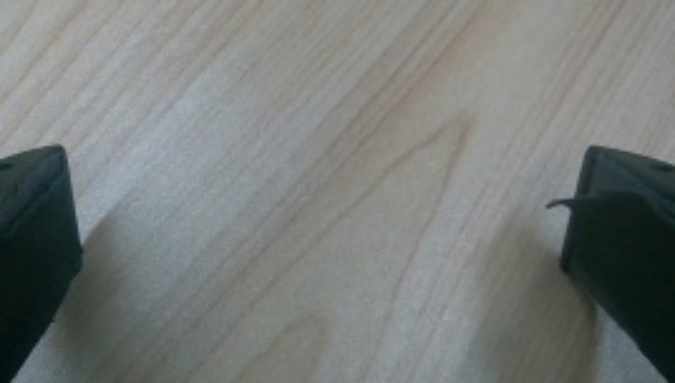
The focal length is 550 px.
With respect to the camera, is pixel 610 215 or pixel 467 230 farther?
pixel 467 230

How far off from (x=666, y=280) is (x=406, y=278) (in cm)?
3.9

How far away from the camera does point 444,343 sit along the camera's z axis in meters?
0.095

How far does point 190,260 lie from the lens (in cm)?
9.6

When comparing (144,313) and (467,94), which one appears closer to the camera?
(144,313)

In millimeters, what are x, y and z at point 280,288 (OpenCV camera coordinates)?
(-10, 17, 96)

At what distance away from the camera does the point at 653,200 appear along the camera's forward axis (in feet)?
0.248

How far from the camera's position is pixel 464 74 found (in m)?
0.117

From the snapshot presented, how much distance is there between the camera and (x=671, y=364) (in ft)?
0.248

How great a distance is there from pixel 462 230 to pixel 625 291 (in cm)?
2.9

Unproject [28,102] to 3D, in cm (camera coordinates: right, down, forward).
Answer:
(-6.3, -1.8, 10.5)

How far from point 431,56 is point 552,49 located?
26 mm

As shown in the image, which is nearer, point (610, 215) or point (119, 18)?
point (610, 215)

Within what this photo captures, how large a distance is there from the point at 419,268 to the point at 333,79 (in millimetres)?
42

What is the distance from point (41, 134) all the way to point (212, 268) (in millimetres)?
44

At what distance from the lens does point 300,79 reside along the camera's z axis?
4.44 inches

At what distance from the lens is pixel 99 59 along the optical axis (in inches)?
4.33

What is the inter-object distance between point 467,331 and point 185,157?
0.060 metres

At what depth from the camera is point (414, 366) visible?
9.3 centimetres

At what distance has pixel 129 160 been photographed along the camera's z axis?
0.335 feet

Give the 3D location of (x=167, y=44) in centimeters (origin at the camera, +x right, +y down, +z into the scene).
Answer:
(-3.6, -3.1, 11.3)
